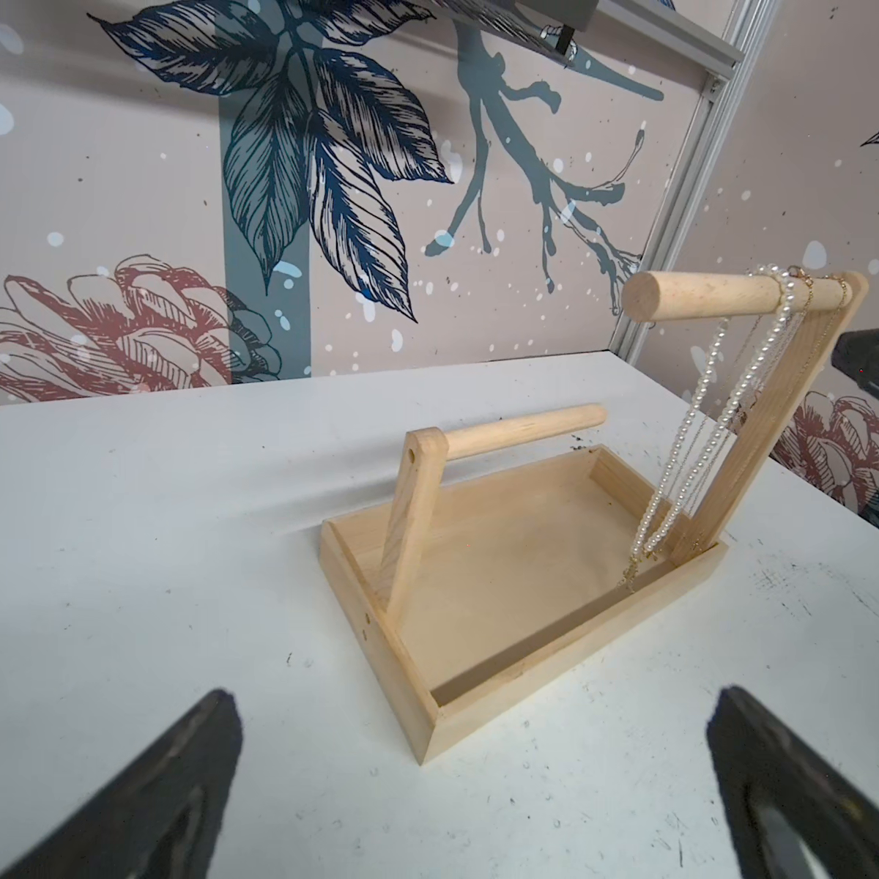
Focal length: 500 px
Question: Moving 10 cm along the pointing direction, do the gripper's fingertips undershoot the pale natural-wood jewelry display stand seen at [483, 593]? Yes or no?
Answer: Yes.

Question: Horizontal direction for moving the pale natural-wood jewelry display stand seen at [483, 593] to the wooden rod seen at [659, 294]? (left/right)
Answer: Right.

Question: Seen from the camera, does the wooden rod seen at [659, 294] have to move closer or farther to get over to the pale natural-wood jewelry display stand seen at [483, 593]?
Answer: Farther.

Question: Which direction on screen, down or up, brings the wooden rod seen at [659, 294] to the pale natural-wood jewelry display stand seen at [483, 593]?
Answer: Down.

